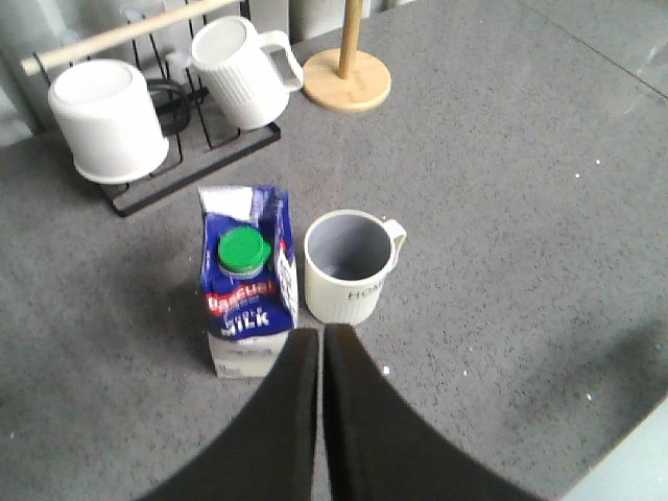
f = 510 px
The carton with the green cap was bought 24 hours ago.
[request] how far between the cup near (347,266) and the spot at (588,314)
In centimetres, please. Tell me briefly.
[reply] approx 25.3 cm
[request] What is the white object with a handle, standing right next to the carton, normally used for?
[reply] It is normally used for drinking beverages such as coffee or tea.
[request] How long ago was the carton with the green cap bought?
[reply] 24 hours ago
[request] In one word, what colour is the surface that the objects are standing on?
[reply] Grey
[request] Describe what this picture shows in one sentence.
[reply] A blue and white carton with a green cap stands beside a white mug, with more white mugs on a black rack and a round wooden base behind them.
